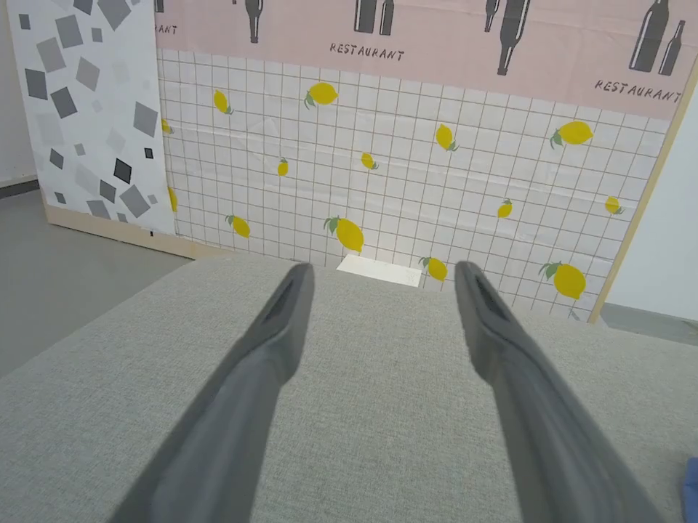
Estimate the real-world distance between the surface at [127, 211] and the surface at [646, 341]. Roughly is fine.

143 cm

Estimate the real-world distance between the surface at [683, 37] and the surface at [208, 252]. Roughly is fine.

136 cm

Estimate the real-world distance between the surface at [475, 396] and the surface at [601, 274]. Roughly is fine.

79 cm

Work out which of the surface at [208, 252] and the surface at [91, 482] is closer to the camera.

the surface at [91, 482]

